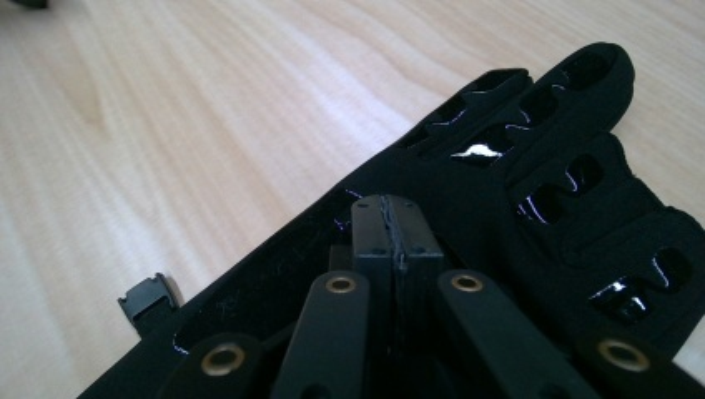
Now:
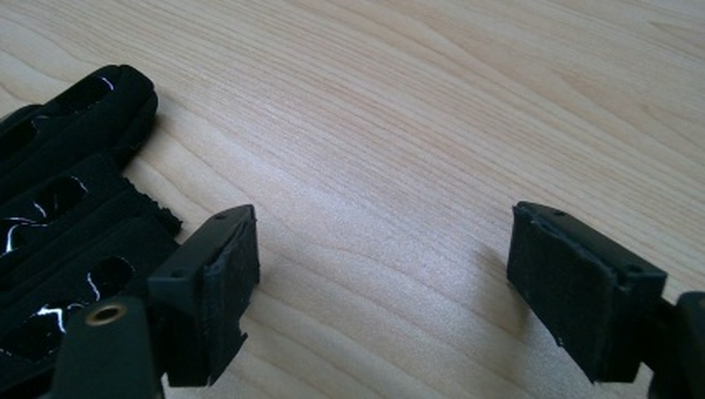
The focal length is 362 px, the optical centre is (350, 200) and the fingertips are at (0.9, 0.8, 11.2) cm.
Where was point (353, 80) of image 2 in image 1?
out of view
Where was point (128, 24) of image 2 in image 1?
[499, 15]
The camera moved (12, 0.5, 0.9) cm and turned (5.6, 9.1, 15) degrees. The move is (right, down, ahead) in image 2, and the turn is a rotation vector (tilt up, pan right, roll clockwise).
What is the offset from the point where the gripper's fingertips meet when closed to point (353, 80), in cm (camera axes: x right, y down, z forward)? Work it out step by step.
In image 1: out of view, so can't triangulate
Estimated depth ≈ 14.7 cm
Right of the camera = (x − centre x) × depth ÷ focal length = (353 − 350) × 14.7 ÷ 362 = 0.1 cm
Down from the camera = (y − centre y) × depth ÷ focal length = (80 − 200) × 14.7 ÷ 362 = -4.9 cm
Offset = (right, down, depth) − fingertips = (0.1, -4.9, 14.7) − (0.9, 0.8, 11.2) = (-0.8, -5.7, 3.5) cm
Would closing now pinch that exact spot? no
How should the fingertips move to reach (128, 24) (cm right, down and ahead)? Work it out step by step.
In image 1: (499, 15)
Lens distortion: small
Without the rotation = (499, 15) rotated by (-5.6, -9.1, -15) degrees = (388, 42)
Disparity in x = 388 − 128 = 260 px
Pixels from centre = 388 − 350 = 38 px
Depth = (focal length × move right − pixels from centre × move ahead) ÷ disparity = (362 × 12 − 38 × 0.9) ÷ 260 = (4344 − 34.2) ÷ 260 = 4309.8 ÷ 260 = 16.6 cm
Right of the camera ≈ -10.3 cm
Down from the camera ≈ -8.2 cm
Offset = (right, down, depth) − fingertips = (-10.3, -8.2, 16.6) − (0.9, 0.8, 11.2) = (-11.2, -9.0, 5.4) cm
Would closing now pinch that exact spot? no
